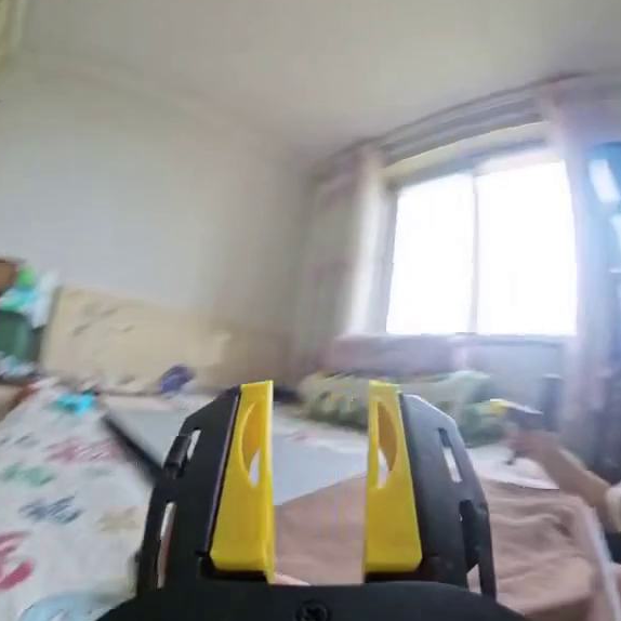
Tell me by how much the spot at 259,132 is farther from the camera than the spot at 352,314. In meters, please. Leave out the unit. 0.6
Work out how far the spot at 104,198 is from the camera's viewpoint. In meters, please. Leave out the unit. 2.1
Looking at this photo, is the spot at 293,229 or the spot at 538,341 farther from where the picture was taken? spot at 293,229
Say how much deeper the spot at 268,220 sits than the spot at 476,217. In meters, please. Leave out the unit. 0.8
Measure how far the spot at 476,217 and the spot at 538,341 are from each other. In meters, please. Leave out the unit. 1.2
